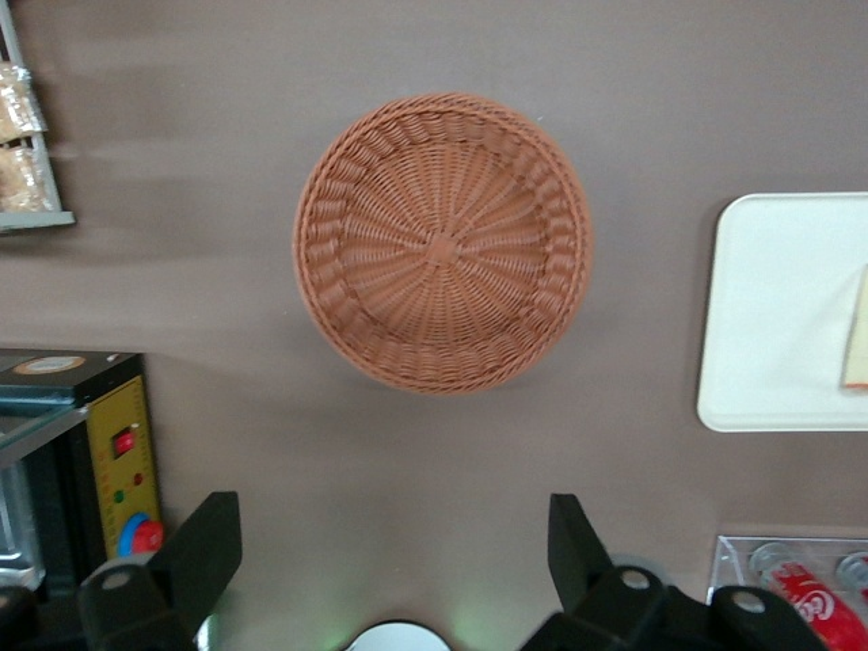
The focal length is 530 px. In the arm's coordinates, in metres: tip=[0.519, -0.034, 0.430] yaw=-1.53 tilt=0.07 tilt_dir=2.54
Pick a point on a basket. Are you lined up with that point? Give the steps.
Basket: pixel (445, 242)
Where the gripper would land: (439, 297)
Error right in the image ≈ 0.007 m
Error up in the image ≈ 0.059 m
Image right, in the arm's axes = (cos(yaw), sin(yaw)) = (cos(-1.53), sin(-1.53)) = (0.041, -0.999)
Image up, in the arm's axes = (-sin(yaw), cos(yaw)) = (0.999, 0.041)
Move = error right × image right + error up × image up = 0.007 × (0.041, -0.999) + 0.059 × (0.999, 0.041) = (0.059, -0.005) m
Target = tip + move = (0.519, -0.034) + (0.059, -0.005) = (0.578, -0.039) m
Distance to move = √(0.059² + (-0.005)²) = 0.059 m
Lined up (within 0.02 m)? 0.059 ≥ 0.02, so no
